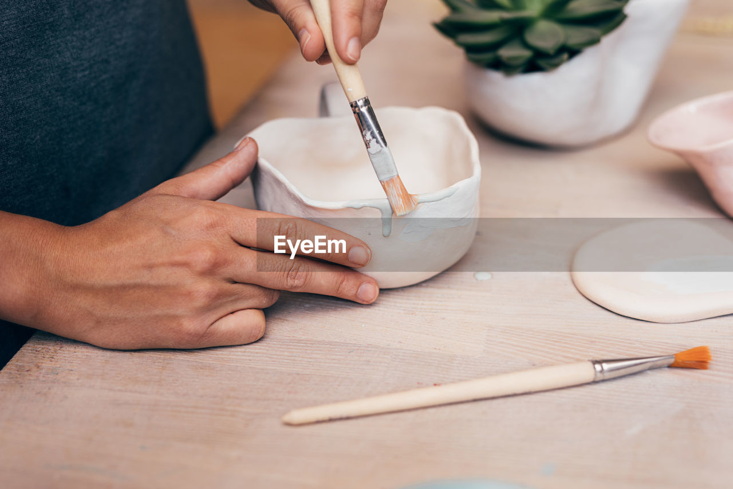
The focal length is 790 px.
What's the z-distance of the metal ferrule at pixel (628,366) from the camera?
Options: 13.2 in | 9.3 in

13.2 in

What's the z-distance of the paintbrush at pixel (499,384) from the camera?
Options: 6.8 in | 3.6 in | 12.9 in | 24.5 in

12.9 in

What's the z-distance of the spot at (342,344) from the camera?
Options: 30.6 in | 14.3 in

14.3 in

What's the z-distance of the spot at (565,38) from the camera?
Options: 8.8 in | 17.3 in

17.3 in

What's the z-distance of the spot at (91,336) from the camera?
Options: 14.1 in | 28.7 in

14.1 in

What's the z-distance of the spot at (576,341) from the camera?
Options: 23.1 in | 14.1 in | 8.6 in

14.1 in

